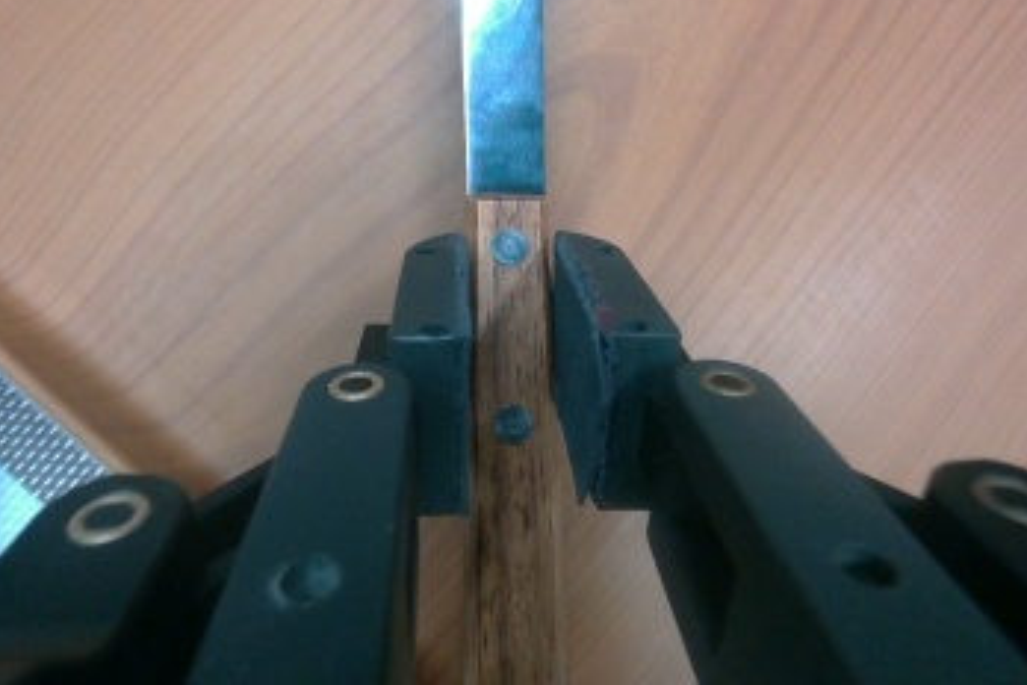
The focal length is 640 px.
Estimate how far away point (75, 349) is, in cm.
13.9
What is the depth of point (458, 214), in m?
0.15
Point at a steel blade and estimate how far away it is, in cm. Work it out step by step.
Location: (506, 90)
Opposite edges: (464, 87), (544, 87)
Apparent size = 544 - 464 = 80 px
Actual size ≈ 1.4 cm
Depth = focal length · actual size / apparent size = 640 · 1.4 / 80 = 11.2 cm
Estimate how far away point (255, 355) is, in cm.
14.3
